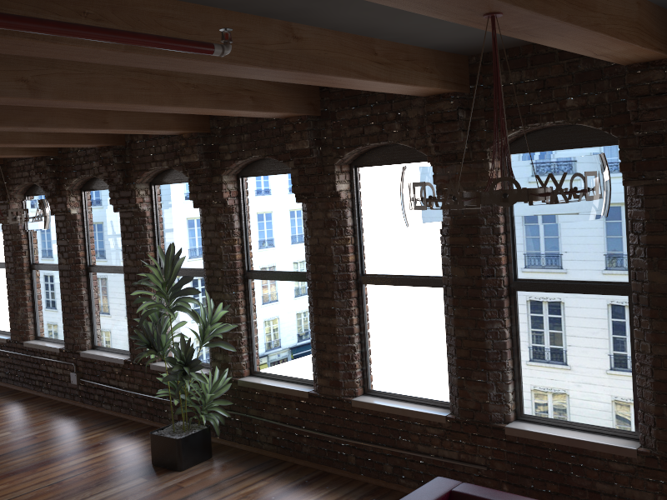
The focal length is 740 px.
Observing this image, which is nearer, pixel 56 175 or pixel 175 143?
pixel 175 143

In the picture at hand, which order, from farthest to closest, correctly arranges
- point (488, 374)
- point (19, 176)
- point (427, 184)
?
point (19, 176) > point (488, 374) > point (427, 184)

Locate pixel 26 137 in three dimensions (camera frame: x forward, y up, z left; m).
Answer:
(7.37, 1.11, 3.04)

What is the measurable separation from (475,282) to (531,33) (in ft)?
8.27

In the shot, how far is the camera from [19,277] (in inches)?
405

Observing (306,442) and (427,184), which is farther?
(306,442)

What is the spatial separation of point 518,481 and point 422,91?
9.46ft

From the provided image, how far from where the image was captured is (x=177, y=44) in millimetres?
2628

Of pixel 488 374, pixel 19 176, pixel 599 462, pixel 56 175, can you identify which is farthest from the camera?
pixel 19 176

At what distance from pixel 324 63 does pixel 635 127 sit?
1.95 m

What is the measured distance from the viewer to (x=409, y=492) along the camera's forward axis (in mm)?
6042

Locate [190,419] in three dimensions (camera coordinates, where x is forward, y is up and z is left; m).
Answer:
(7.09, -1.59, 1.34)

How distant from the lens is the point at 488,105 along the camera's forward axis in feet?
17.0

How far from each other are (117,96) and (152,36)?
94.0 inches

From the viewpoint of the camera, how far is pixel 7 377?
10721 millimetres

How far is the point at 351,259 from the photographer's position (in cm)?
636

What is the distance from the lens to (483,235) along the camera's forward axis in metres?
5.38

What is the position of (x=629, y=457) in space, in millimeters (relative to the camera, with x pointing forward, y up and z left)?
(4827, -1351, -1930)

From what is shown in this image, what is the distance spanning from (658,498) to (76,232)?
718 centimetres

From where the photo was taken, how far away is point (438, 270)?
5.89m

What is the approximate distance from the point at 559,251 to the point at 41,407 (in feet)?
23.1

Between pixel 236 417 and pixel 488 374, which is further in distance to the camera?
pixel 236 417

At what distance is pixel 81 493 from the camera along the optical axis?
6.57 m
